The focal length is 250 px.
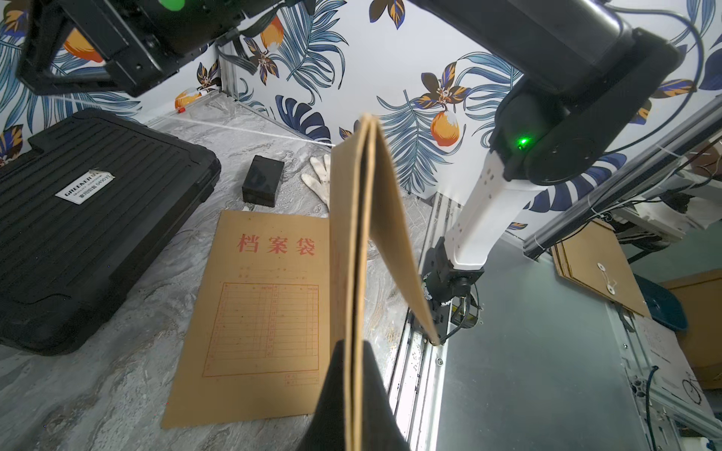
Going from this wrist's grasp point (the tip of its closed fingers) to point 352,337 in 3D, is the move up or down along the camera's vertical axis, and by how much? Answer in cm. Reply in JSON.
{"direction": "up", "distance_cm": 1.7}

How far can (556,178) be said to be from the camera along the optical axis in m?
0.275

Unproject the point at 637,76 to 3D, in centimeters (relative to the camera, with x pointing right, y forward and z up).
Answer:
(23.2, 20.7, 10.5)

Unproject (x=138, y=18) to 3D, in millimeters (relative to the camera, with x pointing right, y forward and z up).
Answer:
(-143, 166, 120)

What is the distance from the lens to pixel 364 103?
68.7 centimetres

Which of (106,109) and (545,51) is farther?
(106,109)

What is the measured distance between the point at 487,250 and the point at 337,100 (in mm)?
540

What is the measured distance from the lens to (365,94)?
2.200 ft

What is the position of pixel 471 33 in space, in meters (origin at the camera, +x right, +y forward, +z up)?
(0.091, 0.198, 0.132)

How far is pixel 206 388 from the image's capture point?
14.03 inches

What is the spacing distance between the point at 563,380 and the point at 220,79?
3.787ft

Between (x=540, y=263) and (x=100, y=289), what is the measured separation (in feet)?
3.046

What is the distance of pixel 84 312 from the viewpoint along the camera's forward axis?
320mm

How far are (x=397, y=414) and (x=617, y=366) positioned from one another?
54.6cm

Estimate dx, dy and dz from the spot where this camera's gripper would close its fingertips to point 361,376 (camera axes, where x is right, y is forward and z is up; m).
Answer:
(0.002, -0.022, 0.006)

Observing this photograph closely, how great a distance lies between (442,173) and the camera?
71.6cm

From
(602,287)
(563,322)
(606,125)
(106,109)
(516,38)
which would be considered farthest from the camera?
(602,287)

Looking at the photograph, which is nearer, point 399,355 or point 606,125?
point 606,125

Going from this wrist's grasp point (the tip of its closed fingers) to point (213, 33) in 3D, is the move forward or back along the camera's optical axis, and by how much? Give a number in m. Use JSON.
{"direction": "forward", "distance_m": 0.080}

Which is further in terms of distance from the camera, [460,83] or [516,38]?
[460,83]

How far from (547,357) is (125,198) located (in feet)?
2.778

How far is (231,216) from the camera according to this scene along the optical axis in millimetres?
529

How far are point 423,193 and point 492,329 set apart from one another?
0.390 meters

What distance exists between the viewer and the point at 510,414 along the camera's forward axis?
17.51 inches

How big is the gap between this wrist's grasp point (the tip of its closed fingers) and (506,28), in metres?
0.239

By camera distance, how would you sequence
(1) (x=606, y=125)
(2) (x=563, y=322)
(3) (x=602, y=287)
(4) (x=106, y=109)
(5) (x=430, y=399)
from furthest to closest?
(3) (x=602, y=287)
(2) (x=563, y=322)
(4) (x=106, y=109)
(5) (x=430, y=399)
(1) (x=606, y=125)

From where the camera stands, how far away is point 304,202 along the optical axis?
0.607 meters
